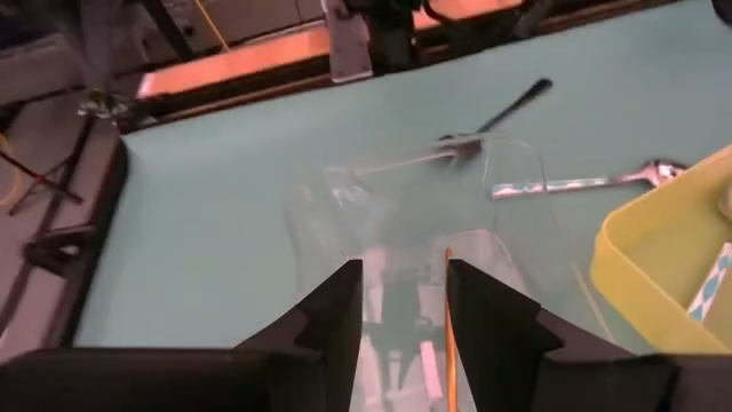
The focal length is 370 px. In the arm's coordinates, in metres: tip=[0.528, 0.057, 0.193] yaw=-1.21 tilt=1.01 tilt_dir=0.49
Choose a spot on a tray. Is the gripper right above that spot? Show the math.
Tray: pixel (342, 196)
Spot straight below the gripper: (439, 399)
Offset right in the image ≈ -0.077 m
Offset up in the image ≈ 0.188 m
Image right, in the arm's axes = (cos(yaw), sin(yaw)) = (cos(-1.21), sin(-1.21)) = (0.353, -0.936)
Image up, in the arm's axes = (-sin(yaw), cos(yaw)) = (0.936, 0.353)
Move = offset right × image right + offset up × image up = -0.077 × (0.353, -0.936) + 0.188 × (0.936, 0.353) = (0.149, 0.138) m
New position = tip + move = (0.528, 0.057) + (0.149, 0.138) = (0.677, 0.195) m
Length of the move = √(0.149² + 0.138²) = 0.203 m
Lined up (within 0.02 m)? 0.203 ≥ 0.02, so no
